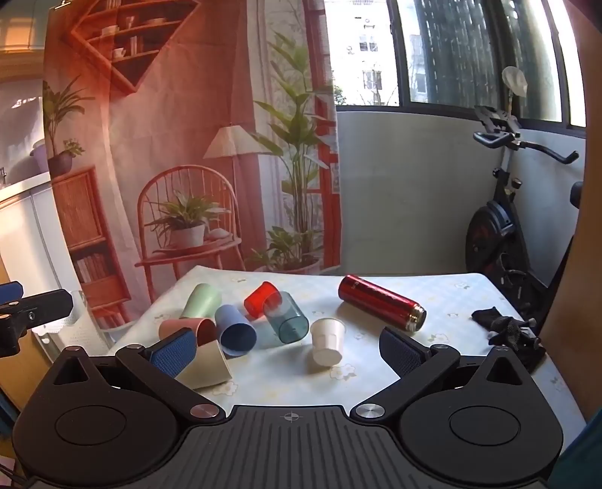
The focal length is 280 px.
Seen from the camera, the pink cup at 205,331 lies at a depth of 50 centimeters.
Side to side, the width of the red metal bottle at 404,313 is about 6 centimeters.
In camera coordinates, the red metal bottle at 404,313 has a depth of 50 centimeters.
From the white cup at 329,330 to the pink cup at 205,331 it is 23 centimeters.
